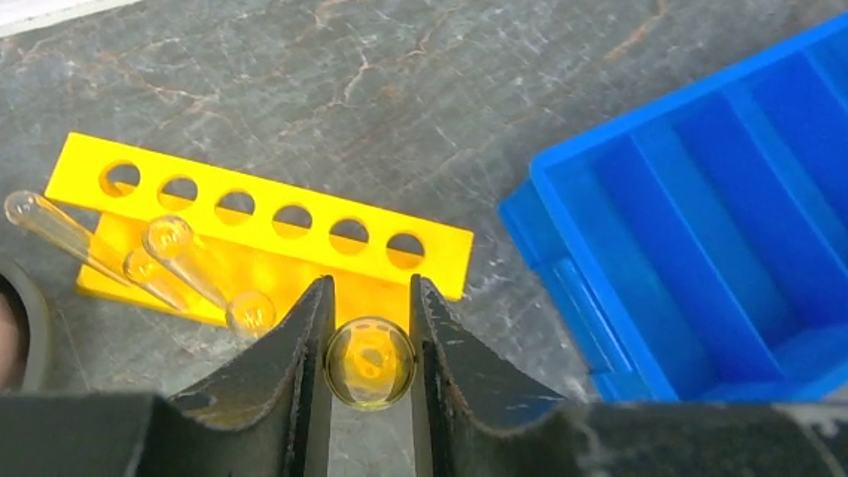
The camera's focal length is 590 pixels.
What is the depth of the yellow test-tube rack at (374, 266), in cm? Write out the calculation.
Real size ≈ 22.7 cm
Edge pixels: (47, 189), (460, 295)
Apparent size = √((460 − 47)² + (295 − 189)²) = 426 px
Depth = focal length × real size ÷ apparent size = 590 × 22.7 ÷ 426 = 31.4 cm
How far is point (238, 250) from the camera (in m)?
0.376
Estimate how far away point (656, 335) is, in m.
0.409
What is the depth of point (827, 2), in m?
0.523
